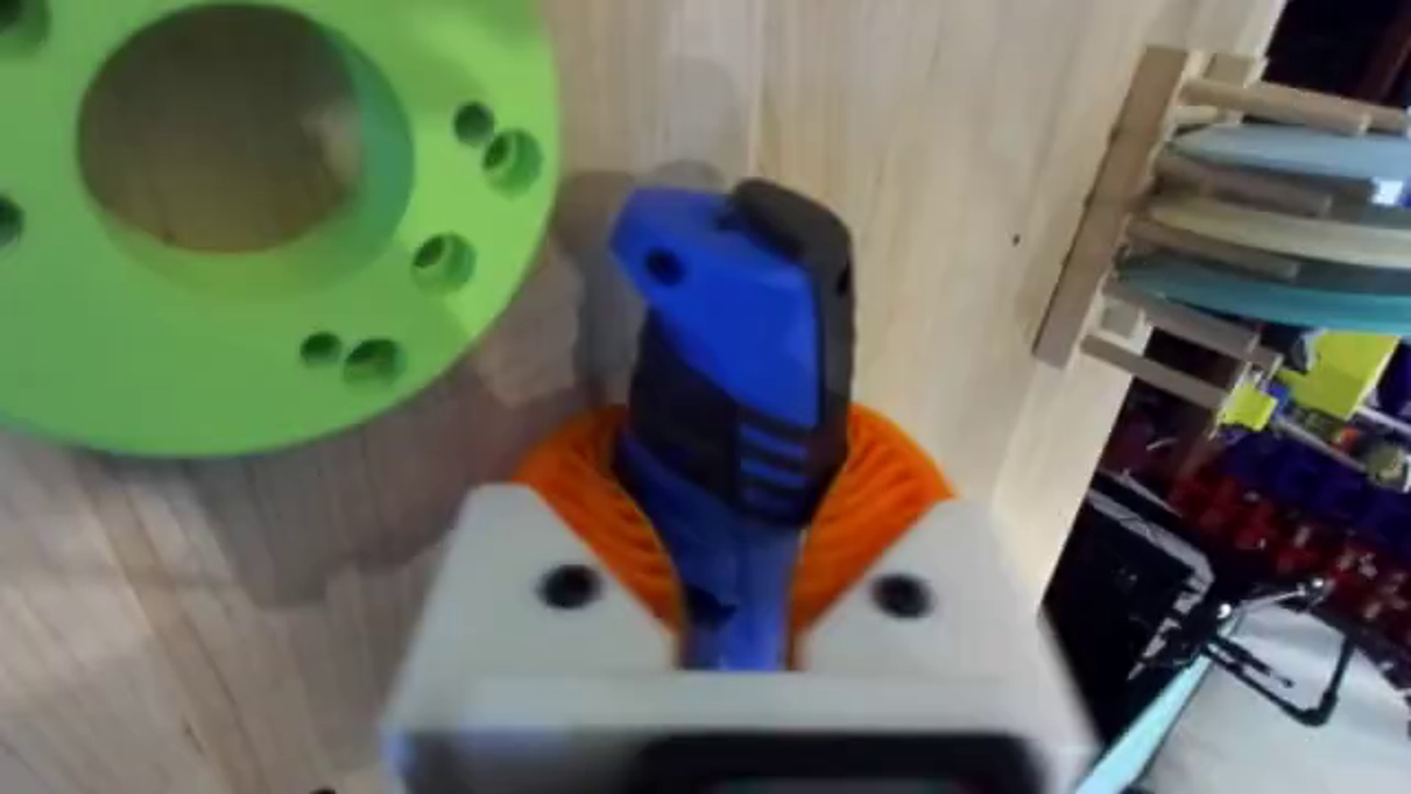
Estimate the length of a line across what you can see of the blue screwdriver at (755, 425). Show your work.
Real span ≈ 4.9 cm
Edges: (622, 428), (844, 424)
Apparent span = sqrt((844 - 622)^2 + (428 - 424)^2) = 222 px
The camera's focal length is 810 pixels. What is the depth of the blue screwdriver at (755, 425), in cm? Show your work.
Distance from the camera = focal length * real span / apparent span = 810 * 4.9 / 222 = 17.9 cm
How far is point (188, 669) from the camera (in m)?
0.15
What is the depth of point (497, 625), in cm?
12.2
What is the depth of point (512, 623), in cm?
12.2
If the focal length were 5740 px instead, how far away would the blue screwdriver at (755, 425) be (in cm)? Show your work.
Distance from the camera = focal length * real span / apparent span = 5740 * 4.9 / 222 = 126.7 cm
